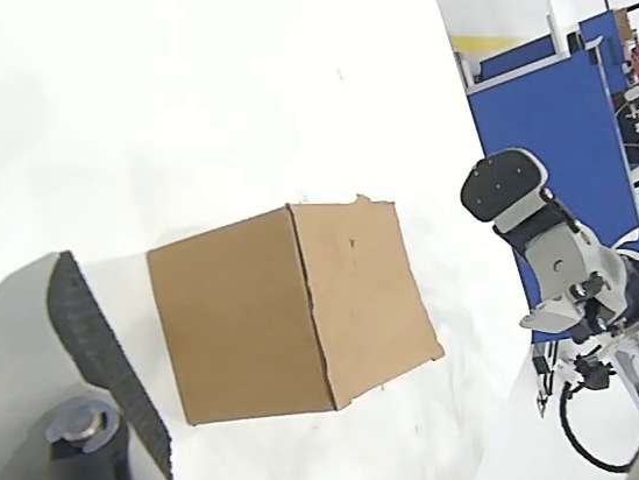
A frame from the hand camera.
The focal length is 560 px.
the brown corrugated-cardboard carton @ 292,310 real-world length (centimetres) = 11
object width the brown corrugated-cardboard carton @ 292,310 (centimetres) = 8
the brown corrugated-cardboard carton @ 292,310 distance to camera (centimetres) = 21
